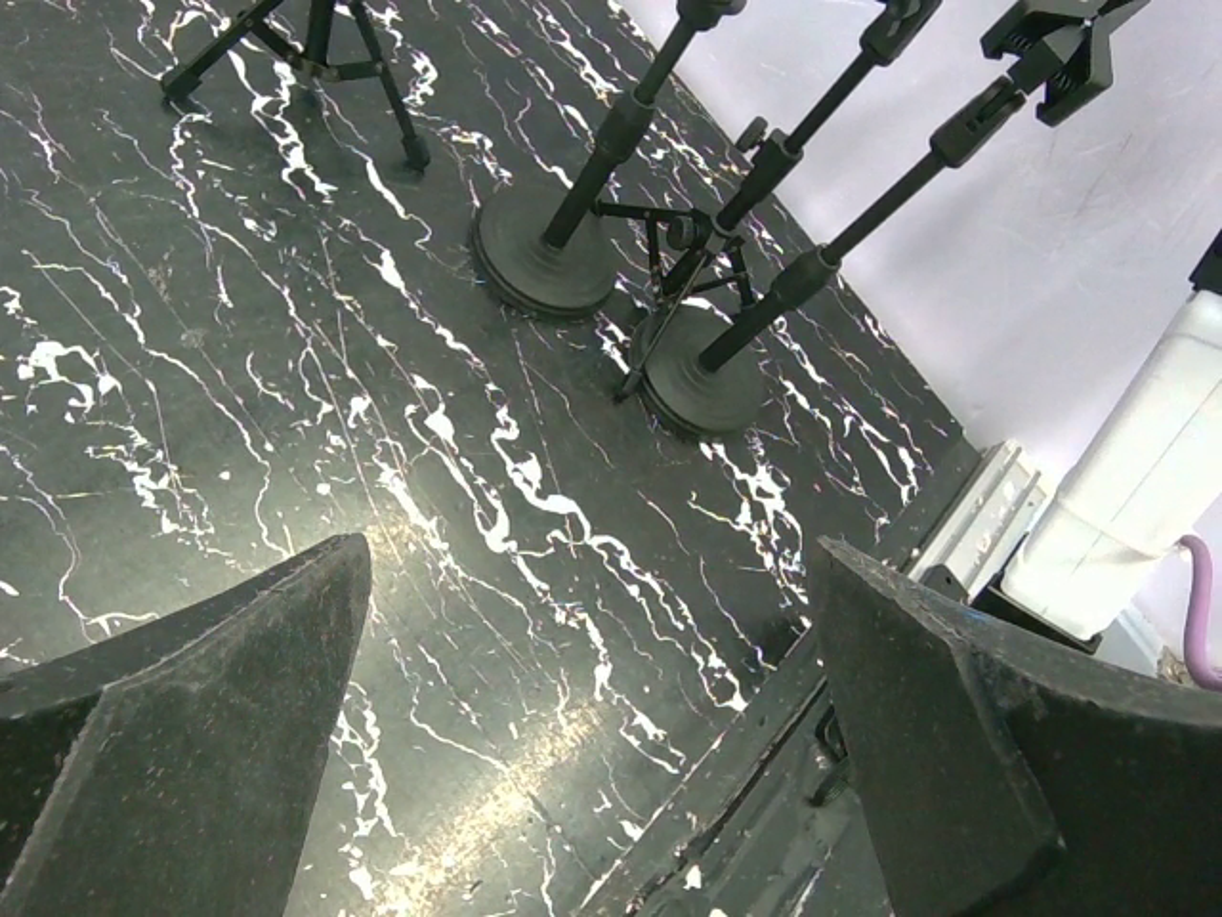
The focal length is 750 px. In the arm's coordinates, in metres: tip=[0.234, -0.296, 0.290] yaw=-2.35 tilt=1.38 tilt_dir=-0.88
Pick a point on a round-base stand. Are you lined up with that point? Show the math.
Round-base stand: pixel (545, 281)
Spot straight below the gripper: (342, 730)
Offset right in the image: about 0.084 m
Offset up in the image: about 0.294 m
Image right, in the arm's axes = (cos(yaw), sin(yaw)) = (cos(-2.35), sin(-2.35)) = (-0.703, -0.711)
Image up, in the arm's axes = (-sin(yaw), cos(yaw)) = (0.711, -0.703)
Move = offset right * image right + offset up * image up = 0.084 * (-0.703, -0.711) + 0.294 * (0.711, -0.703) = (0.150, -0.266) m
Target = tip + move = (0.234, -0.296) + (0.150, -0.266) = (0.384, -0.562) m
Distance to move = sqrt(0.150^2 + (-0.266)^2) = 0.305 m
Lined up (within 0.02 m)? 0.305 >= 0.02, so no
